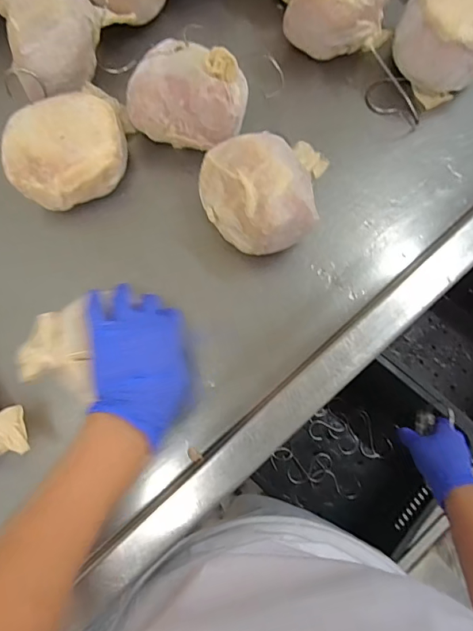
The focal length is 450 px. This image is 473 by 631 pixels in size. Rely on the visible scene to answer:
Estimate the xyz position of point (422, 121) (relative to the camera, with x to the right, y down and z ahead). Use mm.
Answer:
(225, -237, 586)

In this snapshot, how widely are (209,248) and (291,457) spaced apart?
73.4 cm

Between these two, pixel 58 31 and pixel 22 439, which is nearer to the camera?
pixel 22 439

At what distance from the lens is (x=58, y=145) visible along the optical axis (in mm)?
473

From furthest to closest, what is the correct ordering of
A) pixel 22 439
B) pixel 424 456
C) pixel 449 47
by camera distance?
pixel 424 456 > pixel 449 47 > pixel 22 439

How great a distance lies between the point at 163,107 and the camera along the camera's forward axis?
490 millimetres

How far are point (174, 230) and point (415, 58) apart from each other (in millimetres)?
337

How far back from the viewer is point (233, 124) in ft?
1.677

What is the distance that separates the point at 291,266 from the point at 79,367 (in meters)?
0.262

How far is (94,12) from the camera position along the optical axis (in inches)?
20.45

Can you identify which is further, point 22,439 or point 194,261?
point 194,261

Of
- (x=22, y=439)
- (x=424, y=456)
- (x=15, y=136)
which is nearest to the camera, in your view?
(x=22, y=439)

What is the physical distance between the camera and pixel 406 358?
1216 mm

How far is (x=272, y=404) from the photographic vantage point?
0.449 meters

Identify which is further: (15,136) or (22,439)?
(15,136)

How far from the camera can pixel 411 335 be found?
3.998 feet

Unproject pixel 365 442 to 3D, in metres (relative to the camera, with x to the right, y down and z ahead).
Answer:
(0.307, 0.310, 1.127)

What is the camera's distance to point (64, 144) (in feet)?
1.560

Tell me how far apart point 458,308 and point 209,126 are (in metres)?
0.948

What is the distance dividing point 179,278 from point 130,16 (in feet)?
1.114

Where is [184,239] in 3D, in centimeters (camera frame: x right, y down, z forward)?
(-6.4, -9.1, 54.6)

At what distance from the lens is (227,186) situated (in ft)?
1.564

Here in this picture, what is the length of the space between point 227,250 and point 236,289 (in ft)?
0.164
